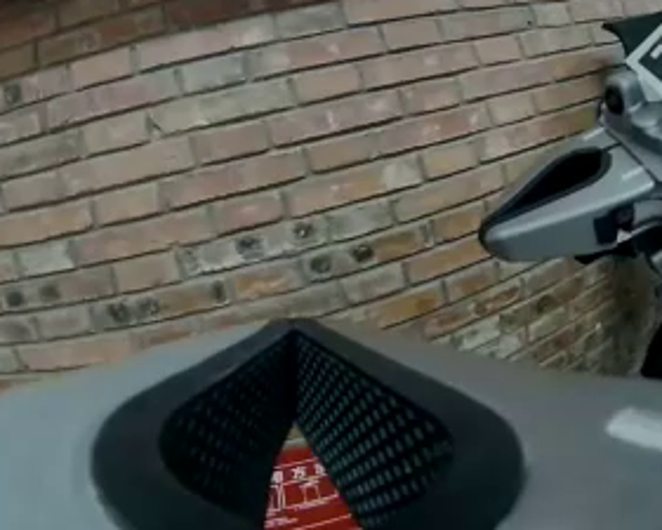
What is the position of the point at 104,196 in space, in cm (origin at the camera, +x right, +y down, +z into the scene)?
(-36.5, -9.3, 49.8)

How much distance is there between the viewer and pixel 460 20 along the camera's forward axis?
1.780 ft

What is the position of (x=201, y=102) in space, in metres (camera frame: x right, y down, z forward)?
(-0.203, -0.249, 0.488)

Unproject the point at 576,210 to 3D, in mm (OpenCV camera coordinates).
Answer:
(132, -22, 177)

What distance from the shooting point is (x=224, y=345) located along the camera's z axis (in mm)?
99

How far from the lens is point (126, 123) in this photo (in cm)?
47.0

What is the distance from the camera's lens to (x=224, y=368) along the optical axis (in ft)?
0.292

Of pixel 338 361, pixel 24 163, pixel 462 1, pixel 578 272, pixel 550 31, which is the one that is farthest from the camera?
pixel 578 272

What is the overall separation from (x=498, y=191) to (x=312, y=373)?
65.6 centimetres

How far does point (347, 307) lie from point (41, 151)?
59.2 cm

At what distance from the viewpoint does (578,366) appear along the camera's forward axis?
33.77 inches

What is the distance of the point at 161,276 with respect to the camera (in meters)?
0.557

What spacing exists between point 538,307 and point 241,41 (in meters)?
0.799

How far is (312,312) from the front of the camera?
63.3 cm

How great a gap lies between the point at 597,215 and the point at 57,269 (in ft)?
2.269

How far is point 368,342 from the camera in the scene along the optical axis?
107 mm

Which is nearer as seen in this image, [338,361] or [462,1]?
[338,361]

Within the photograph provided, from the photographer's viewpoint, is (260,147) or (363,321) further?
(363,321)

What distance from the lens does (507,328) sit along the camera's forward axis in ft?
2.470

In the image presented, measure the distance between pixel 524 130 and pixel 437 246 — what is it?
290mm

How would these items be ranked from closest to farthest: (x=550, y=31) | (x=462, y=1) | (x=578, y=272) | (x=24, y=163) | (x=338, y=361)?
(x=338, y=361)
(x=24, y=163)
(x=462, y=1)
(x=550, y=31)
(x=578, y=272)

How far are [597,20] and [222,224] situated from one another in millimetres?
950
